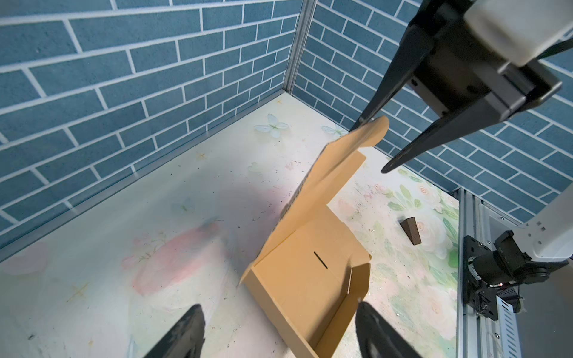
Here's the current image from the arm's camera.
Prompt: Looking at the image, is the box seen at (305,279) situated on the gripper's left or right?
Response: right

Prompt: What's the remaining forward stroke to the box in cm? Roughly is fine. Spell it out.
Response: twenty-one centimetres

